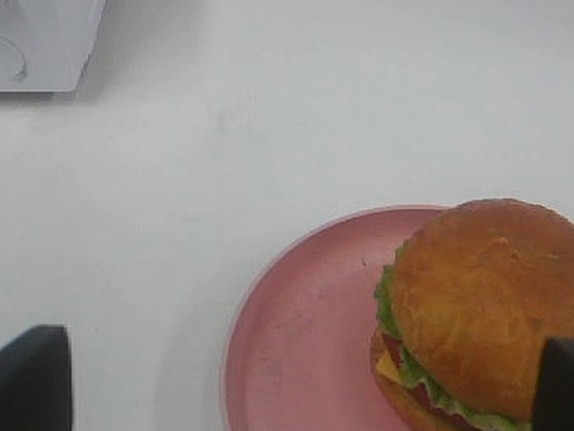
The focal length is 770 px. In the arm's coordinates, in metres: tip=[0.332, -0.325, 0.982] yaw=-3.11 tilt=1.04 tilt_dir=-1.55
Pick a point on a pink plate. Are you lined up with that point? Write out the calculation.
Pink plate: pixel (298, 413)
Where the gripper would land if lowered straight down: below the image
Gap right in the image ≈ 0.006 m
Gap up in the image ≈ 0.096 m
Image right, in the arm's axes = (cos(yaw), sin(yaw)) = (cos(-3.11), sin(-3.11)) = (-1.000, -0.032)
Image up, in the arm's axes = (-sin(yaw), cos(yaw)) = (0.032, -1.000)
Move = gap right × image right + gap up × image up = 0.006 × (-1.000, -0.032) + 0.096 × (0.032, -1.000) = (-0.003, -0.096) m
Goal = tip + move = (0.332, -0.325) + (-0.003, -0.096) = (0.329, -0.421) m
Distance to move = √((-0.003)² + (-0.096)²) = 0.096 m
Lined up (within 0.02 m)? 0.096 ≥ 0.02, so no
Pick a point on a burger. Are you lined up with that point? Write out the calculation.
Burger: pixel (497, 331)
Where the gripper would land if lowered straight down: below the image
Gap right in the image ≈ 0.082 m
Gap up in the image ≈ 0.094 m
Image right, in the arm's axes = (cos(yaw), sin(yaw)) = (cos(-3.11), sin(-3.11)) = (-1.000, -0.032)
Image up, in the arm's axes = (-sin(yaw), cos(yaw)) = (0.032, -1.000)
Move = gap right × image right + gap up × image up = 0.082 × (-1.000, -0.032) + 0.094 × (0.032, -1.000) = (-0.079, -0.097) m
Goal = tip + move = (0.332, -0.325) + (-0.079, -0.097) = (0.253, -0.422) m
Distance to move = √((-0.079)² + (-0.097)²) = 0.125 m
Lined up (within 0.02 m)? 0.125 ≥ 0.02, so no
